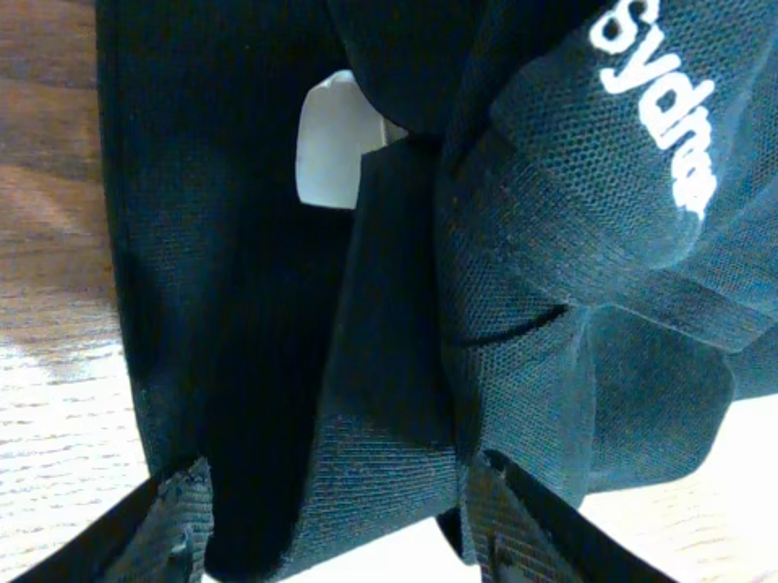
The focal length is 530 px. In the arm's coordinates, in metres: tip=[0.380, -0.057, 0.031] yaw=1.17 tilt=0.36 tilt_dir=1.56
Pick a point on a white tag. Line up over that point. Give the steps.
White tag: pixel (346, 130)
Where the gripper would land: (336, 478)
Error right in the picture ≈ 0.013 m
Error up in the picture ≈ 0.060 m
Picture right, in the arm's axes = (cos(yaw), sin(yaw)) = (cos(1.17), sin(1.17)) = (0.390, 0.921)
Picture up, in the arm's axes = (-sin(yaw), cos(yaw)) = (-0.921, 0.390)
Move = error right * picture right + error up * picture up = 0.013 * (0.390, 0.921) + 0.060 * (-0.921, 0.390) = (-0.050, 0.035) m
Goal = tip + move = (0.380, -0.057) + (-0.050, 0.035) = (0.330, -0.022) m
Length of the move = sqrt((-0.050)^2 + 0.035^2) = 0.061 m
Lined up before the move (within 0.02 m)? 0.061 >= 0.02, so no
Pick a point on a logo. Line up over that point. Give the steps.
Logo: pixel (673, 115)
Where the gripper would land: (336, 478)
Error right in the picture ≈ 0.043 m
Error up in the picture ≈ 0.064 m
Picture right, in the arm's axes = (cos(yaw), sin(yaw)) = (cos(1.17), sin(1.17)) = (0.390, 0.921)
Picture up, in the arm's axes = (-sin(yaw), cos(yaw)) = (-0.921, 0.390)
Move = error right * picture right + error up * picture up = 0.043 * (0.390, 0.921) + 0.064 * (-0.921, 0.390) = (-0.042, 0.065) m
Goal = tip + move = (0.380, -0.057) + (-0.042, 0.065) = (0.338, 0.008) m
Length of the move = sqrt((-0.042)^2 + 0.065^2) = 0.077 m
Lined up before the move (within 0.02 m)? 0.077 >= 0.02, so no
